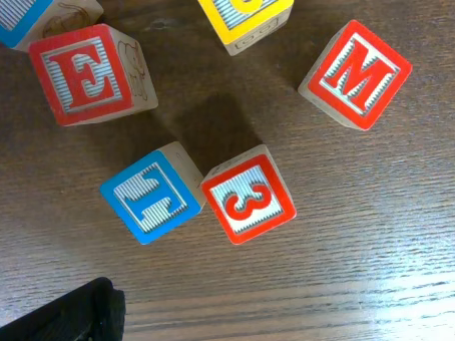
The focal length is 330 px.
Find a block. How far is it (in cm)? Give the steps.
Position in the image: (357, 75)
Edge pixels: (322, 53), (389, 101)
Span in the image = √((389 - 322)² + (101 - 53)²) = 82 px
True span ≈ 3.2 cm
Depth = focal length × true span / span in the image = 330 × 3.2 / 82 = 12.9 cm
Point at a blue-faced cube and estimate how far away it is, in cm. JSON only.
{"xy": [23, 21], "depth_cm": 11.3}
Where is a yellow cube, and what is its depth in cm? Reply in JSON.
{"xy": [244, 19], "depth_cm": 11.7}
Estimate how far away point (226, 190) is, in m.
0.131
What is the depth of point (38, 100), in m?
0.148
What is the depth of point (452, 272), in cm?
17.9
